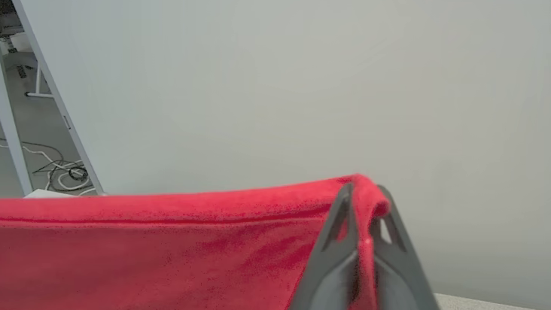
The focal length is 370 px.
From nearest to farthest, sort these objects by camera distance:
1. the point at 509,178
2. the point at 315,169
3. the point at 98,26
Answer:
the point at 509,178 < the point at 315,169 < the point at 98,26

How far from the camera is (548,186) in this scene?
47.7 centimetres

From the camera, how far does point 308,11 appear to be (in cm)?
53.2

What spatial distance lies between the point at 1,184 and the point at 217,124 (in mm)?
1303

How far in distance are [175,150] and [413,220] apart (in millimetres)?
507

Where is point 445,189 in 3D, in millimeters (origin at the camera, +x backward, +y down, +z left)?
(-563, 57, -274)

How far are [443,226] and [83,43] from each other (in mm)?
763

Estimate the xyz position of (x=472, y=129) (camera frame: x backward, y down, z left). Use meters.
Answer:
(-0.495, -0.037, -0.282)

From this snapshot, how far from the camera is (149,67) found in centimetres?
73.9

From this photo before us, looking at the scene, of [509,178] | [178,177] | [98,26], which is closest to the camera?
[509,178]

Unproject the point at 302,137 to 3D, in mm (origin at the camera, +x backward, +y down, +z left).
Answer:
(-649, -30, -48)

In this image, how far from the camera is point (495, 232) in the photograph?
0.557m

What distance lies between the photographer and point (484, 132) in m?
0.488

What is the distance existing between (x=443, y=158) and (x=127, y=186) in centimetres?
73.8

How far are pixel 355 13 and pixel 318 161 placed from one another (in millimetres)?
263

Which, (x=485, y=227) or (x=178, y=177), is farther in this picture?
(x=178, y=177)

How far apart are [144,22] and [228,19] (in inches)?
6.86

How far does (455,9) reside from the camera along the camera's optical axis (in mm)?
433

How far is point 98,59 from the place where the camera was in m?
0.794

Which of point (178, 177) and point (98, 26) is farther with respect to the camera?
point (178, 177)

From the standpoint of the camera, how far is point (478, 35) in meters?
0.434

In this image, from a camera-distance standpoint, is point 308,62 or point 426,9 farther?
point 308,62

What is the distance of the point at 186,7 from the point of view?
63.1cm
